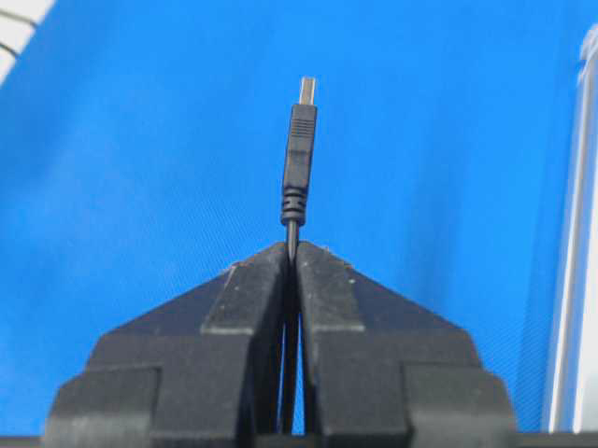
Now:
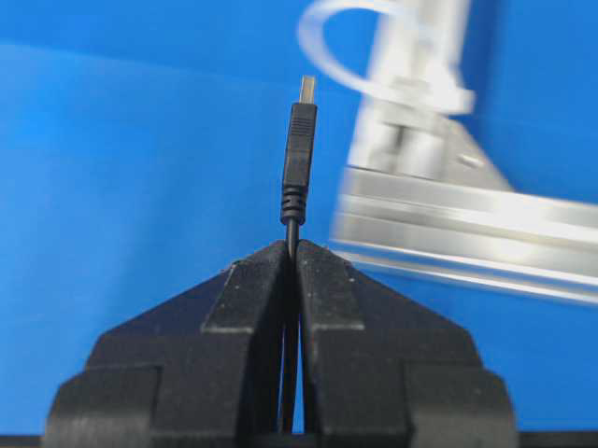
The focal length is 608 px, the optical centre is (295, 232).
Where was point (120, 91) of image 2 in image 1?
out of view
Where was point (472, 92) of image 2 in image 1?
out of view
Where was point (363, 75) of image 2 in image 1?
out of view
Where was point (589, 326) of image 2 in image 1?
out of view
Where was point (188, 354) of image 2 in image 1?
on the gripper
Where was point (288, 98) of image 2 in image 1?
out of view
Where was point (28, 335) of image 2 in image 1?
out of view
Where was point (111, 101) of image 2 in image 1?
out of view
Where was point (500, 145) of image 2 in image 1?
out of view
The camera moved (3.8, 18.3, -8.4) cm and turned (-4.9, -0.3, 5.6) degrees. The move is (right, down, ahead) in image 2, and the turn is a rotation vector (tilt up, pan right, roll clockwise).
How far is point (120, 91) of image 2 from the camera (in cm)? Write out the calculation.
Match in image 1: out of view, so can't triangulate
Depth ≈ 27.7 cm
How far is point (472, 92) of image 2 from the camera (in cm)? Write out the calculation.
Match in image 1: out of view, so can't triangulate
Depth ≈ 26.4 cm
